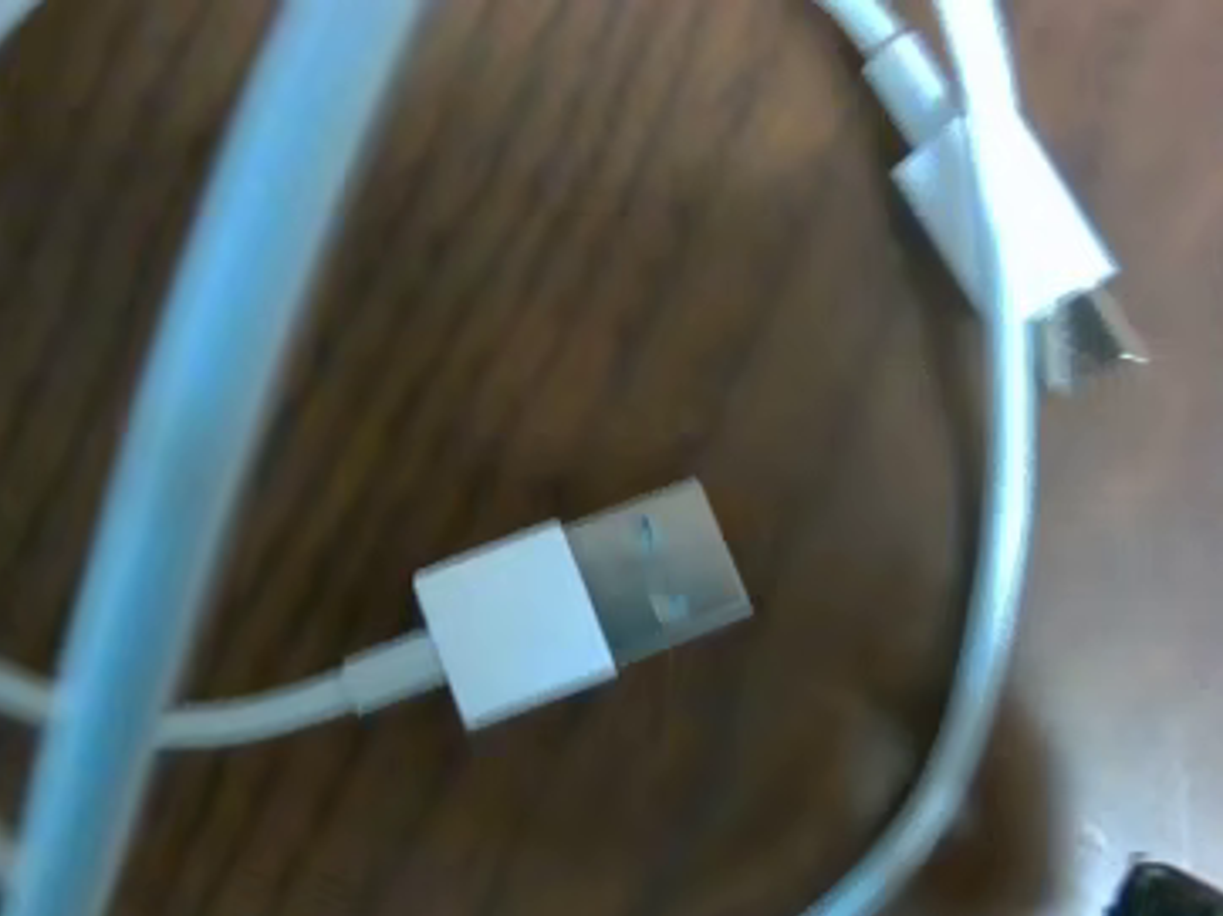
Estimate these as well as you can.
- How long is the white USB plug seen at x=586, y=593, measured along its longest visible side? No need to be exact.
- 3 cm
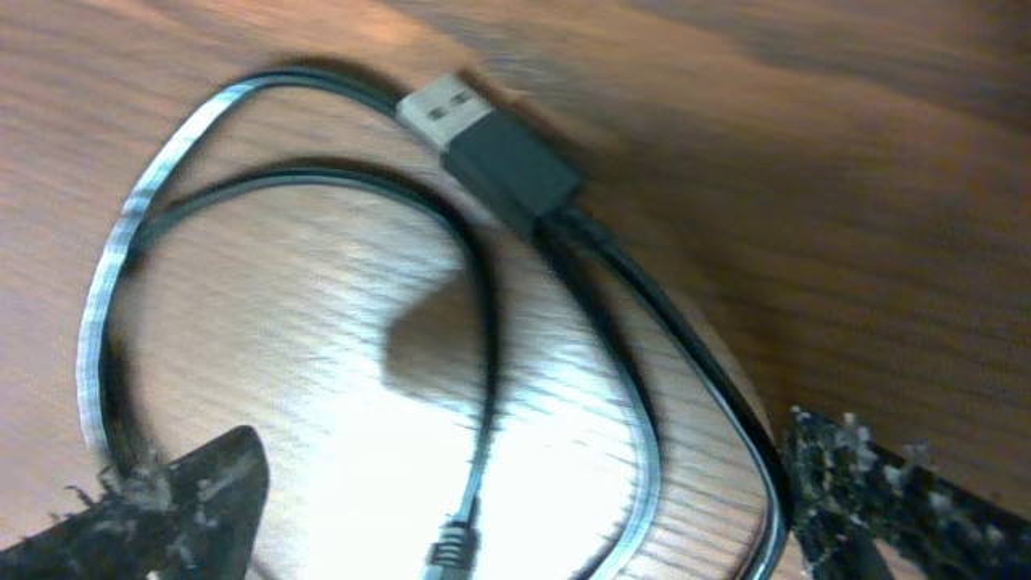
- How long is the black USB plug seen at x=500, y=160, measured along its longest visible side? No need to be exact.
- 4 cm
